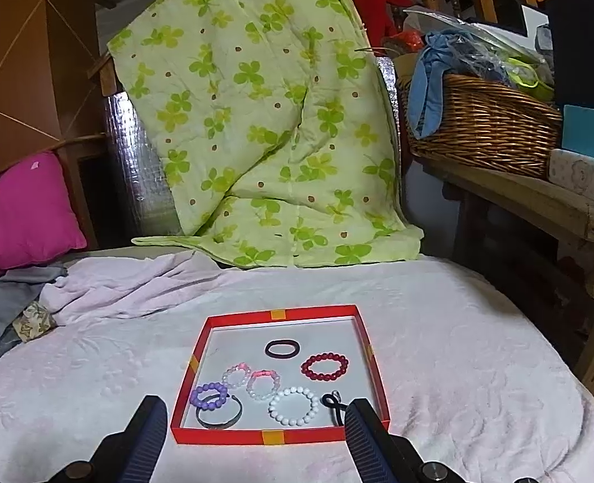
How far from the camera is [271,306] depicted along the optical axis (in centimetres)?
69.0

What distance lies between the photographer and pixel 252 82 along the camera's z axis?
100.5 cm

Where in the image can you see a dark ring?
(282, 348)

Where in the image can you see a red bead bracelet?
[324, 367]

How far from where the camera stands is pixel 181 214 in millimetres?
1083

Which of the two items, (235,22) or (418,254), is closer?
(418,254)

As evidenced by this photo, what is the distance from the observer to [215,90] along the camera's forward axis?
1029 mm

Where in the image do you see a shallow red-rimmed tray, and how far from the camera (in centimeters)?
(285, 436), 35.1 centimeters

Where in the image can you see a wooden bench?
(585,218)

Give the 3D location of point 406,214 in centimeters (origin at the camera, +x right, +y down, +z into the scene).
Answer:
(39.5, -10.8, 121.4)

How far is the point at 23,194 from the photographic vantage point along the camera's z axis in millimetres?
801

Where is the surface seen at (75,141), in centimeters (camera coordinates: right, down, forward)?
(-71.9, -37.6, 96.8)

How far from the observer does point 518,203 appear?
1.908 ft

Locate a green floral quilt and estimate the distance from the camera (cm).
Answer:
[264,111], 102.5 cm

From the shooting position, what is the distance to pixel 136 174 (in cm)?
117.5

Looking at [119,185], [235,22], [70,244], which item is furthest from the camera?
[119,185]

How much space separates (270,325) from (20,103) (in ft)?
3.71

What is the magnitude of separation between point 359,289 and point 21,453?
2.314ft

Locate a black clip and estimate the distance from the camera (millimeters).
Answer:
(335, 401), 412 millimeters

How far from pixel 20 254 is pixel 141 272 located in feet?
1.37

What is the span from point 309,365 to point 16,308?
2.438 feet

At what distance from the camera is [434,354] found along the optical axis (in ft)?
1.66

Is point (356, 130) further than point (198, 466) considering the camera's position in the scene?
Yes
